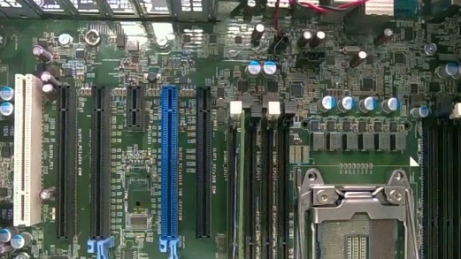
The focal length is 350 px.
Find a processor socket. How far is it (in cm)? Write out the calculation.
Location: (356, 244)
Edge pixels: (294, 249), (418, 251)
Apparent span = √((418 − 294)² + (251 − 249)²) = 124 px
True span ≈ 7.8 cm
Distance from the camera = focal length × true span / apparent span = 350 × 7.8 / 124 = 22.0 cm
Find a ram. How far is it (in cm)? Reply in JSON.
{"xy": [242, 204], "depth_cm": 21.0}
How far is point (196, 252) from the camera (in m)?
0.213
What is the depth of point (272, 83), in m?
0.218
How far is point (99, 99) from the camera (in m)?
0.209
